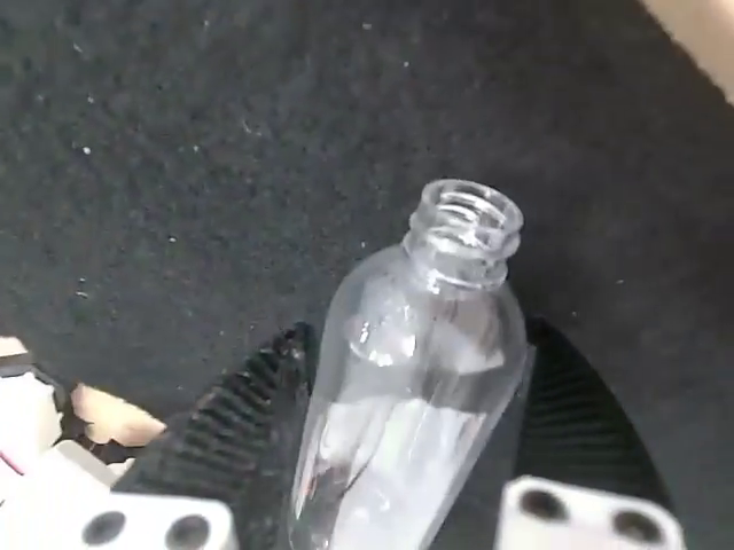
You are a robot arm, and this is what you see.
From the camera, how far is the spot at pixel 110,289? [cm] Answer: 15.0
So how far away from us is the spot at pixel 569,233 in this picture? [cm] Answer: 11.5
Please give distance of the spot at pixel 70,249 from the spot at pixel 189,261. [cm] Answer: 3.5
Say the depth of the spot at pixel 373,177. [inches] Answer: 4.6
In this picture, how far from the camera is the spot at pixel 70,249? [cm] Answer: 14.4
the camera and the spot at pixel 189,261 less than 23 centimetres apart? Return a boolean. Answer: true
